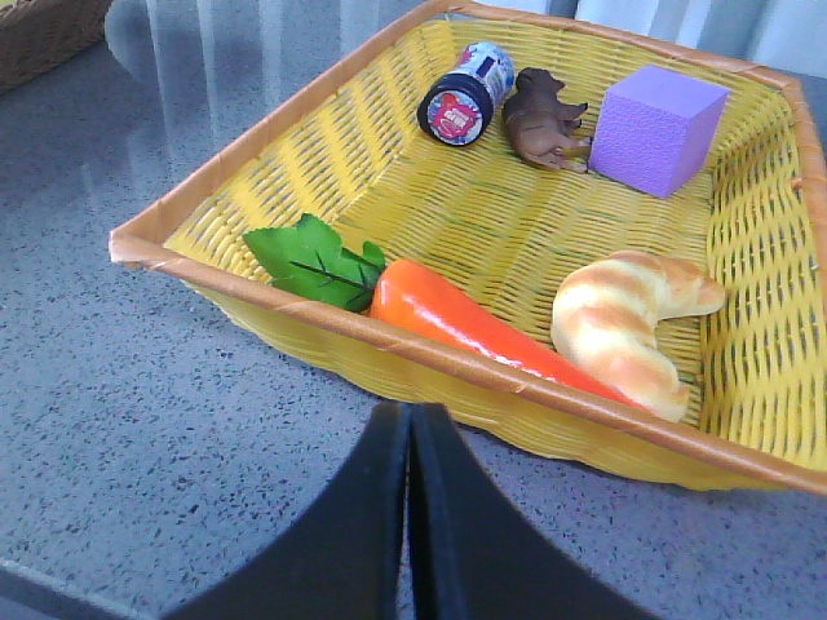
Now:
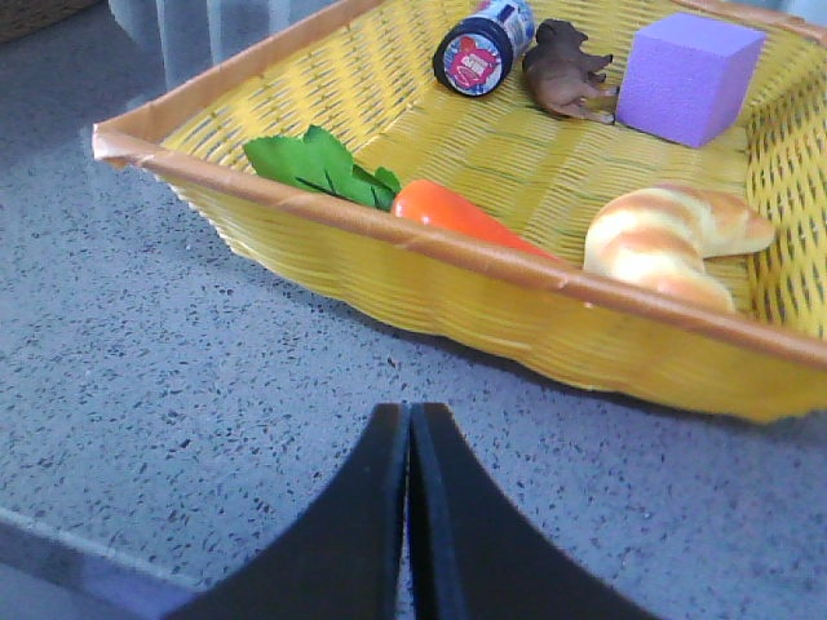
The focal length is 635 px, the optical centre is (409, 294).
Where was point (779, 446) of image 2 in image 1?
[715, 504]
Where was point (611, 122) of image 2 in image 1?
[585, 171]
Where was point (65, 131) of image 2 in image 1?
[72, 187]
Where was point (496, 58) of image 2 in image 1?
[477, 113]
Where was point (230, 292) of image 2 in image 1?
[231, 355]
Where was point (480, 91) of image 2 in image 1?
[462, 141]
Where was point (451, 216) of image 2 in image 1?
[430, 297]
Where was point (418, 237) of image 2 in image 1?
[397, 343]
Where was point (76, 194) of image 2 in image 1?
[86, 255]
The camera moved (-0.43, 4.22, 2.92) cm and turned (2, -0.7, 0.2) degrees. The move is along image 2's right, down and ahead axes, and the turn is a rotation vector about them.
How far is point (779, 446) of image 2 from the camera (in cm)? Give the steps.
Same point in image 1: (715, 504)
Lens distortion: small
Corrected for the turn = (715, 504) rotated by (-2, 0.7, -0.2) degrees = (729, 529)
Parallax in y = 529 - 446 = 83 px
Pixels from centre = 529 - 294 = 235 px
Depth = (focal length * move down - pixels from centre * move ahead) / parallax = (635 * 4.22 - 235 * 2.92) / 83 = (2679.7 - 686.2) / 83 = 1993.5 / 83 = 24.0 cm
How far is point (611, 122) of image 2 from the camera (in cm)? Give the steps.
Same point in image 1: (585, 171)
Lens distortion: small
Corrected for the turn = (585, 171) rotated by (-2, 0.7, -0.2) degrees = (592, 193)
Parallax in y = 193 - 122 = 71 px
Pixels from centre = 193 - 294 = -101 px
Depth = (focal length * move down - pixels from centre * move ahead) / parallax = (635 * 4.22 - (-101) * 2.92) / 71 = (2679.7 - (-294.92)) / 71 = 2974.62 / 71 = 41.9 cm
